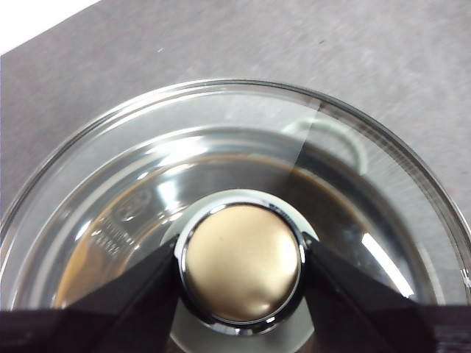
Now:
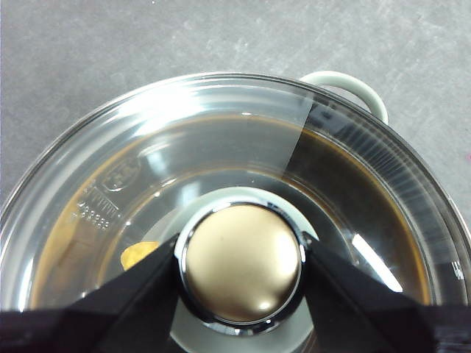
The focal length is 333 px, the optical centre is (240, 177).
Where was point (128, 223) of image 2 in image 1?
[137, 247]
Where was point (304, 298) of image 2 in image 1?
moved
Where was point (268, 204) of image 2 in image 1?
moved
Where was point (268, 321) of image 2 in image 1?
moved
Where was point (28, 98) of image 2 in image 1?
[43, 134]
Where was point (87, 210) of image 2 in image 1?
[102, 237]
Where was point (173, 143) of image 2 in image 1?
[179, 178]
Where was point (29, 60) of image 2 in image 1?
[45, 100]
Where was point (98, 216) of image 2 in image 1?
[110, 242]
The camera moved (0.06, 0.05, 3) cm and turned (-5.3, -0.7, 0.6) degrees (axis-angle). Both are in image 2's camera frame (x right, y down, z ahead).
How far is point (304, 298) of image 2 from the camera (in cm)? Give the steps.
In image 1: it moved, so can't triangulate
Estimated depth: about 12.4 cm
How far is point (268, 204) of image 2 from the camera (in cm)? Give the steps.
In image 1: it moved, so can't triangulate
Estimated depth: about 11.0 cm
